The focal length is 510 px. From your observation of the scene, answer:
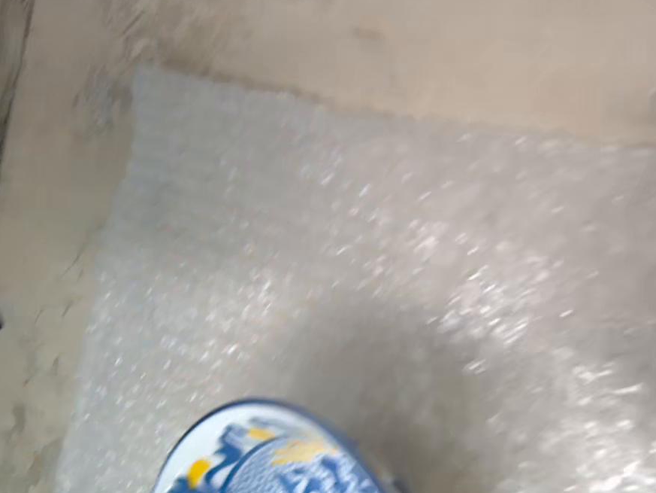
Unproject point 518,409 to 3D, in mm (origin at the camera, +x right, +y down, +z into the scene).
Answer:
(67, 53, 165)

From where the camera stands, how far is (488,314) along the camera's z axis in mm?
179

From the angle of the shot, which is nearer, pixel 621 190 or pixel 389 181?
pixel 621 190

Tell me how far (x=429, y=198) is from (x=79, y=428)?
0.256 metres

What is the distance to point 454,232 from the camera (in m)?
0.194

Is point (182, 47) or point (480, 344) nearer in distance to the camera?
point (480, 344)

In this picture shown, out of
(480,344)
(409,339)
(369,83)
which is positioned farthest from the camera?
(369,83)

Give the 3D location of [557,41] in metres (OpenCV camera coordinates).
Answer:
(0.084, -0.070, 0.179)

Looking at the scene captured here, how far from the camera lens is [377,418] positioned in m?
0.204

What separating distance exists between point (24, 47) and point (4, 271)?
14.2cm

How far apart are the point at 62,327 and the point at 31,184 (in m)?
0.099

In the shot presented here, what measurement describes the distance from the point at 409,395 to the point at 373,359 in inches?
0.86

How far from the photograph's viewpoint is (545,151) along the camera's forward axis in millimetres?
175

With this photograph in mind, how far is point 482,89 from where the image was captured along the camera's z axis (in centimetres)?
19.6

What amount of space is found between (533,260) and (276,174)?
135 mm

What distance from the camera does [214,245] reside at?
282mm

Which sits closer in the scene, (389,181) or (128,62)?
(389,181)

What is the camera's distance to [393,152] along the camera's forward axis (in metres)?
0.219

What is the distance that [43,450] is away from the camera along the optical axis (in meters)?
0.362

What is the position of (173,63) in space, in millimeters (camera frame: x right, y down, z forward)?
(-76, -89, 323)

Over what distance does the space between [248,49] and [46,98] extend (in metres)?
0.183

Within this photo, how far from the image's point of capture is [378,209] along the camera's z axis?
219 mm

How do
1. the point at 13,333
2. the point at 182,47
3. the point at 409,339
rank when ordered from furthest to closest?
the point at 13,333, the point at 182,47, the point at 409,339
